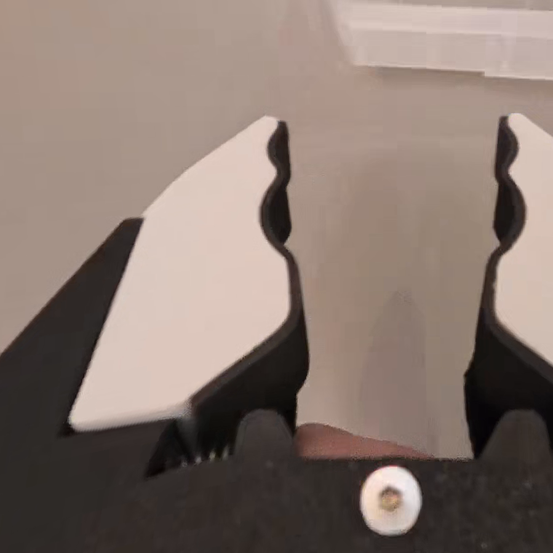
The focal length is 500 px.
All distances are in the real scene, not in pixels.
distance from the spot at pixel (367, 165) to the spot at pixel (216, 258) is roughly 6.0 inches
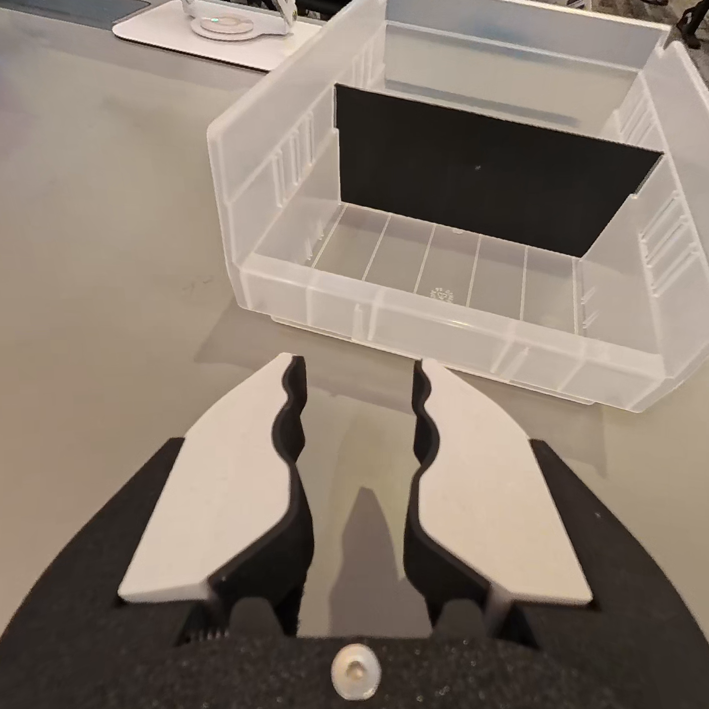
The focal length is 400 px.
distance from the spot at pixel (520, 593) to the spot at pixel (111, 287) is roughly 10.6 inches
